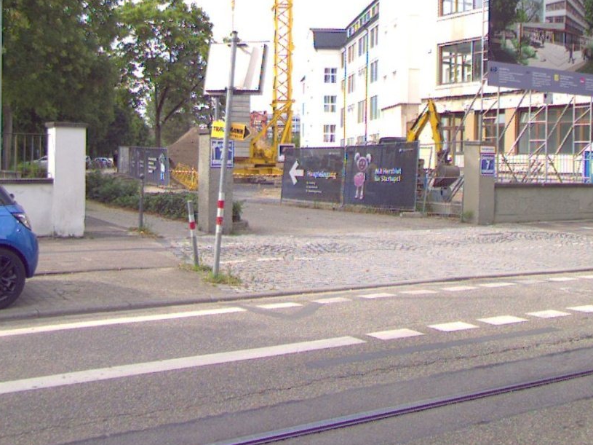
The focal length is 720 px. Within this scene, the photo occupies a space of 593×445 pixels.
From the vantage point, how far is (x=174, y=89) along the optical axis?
4431cm

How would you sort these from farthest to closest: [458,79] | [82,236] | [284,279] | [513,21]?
[458,79] → [513,21] → [82,236] → [284,279]

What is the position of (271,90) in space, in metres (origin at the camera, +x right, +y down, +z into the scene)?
(-1.52, -7.49, 42.10)

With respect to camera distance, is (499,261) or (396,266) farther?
(499,261)

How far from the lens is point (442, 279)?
9.94 meters

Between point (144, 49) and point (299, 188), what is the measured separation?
22.1m

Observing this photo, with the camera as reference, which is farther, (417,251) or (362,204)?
(362,204)

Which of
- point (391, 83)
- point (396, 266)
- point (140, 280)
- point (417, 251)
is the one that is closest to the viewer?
point (140, 280)

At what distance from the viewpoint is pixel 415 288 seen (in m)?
9.01

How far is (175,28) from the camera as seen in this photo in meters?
40.5

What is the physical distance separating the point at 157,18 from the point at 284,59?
30.1 feet

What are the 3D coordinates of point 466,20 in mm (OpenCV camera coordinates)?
(10182, -11766, 43924)

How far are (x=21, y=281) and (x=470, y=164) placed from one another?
41.3ft

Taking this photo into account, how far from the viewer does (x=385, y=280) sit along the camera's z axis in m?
9.93

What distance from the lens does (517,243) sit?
46.7ft

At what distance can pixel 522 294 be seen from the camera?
866 cm

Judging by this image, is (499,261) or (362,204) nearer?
(499,261)

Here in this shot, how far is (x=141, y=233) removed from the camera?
1249 cm

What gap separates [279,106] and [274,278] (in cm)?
3414

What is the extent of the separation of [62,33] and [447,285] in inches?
474

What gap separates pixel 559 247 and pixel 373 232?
11.2 ft

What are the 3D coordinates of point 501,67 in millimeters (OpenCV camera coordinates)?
(5373, -3957, 19361)

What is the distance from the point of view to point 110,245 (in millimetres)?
11187
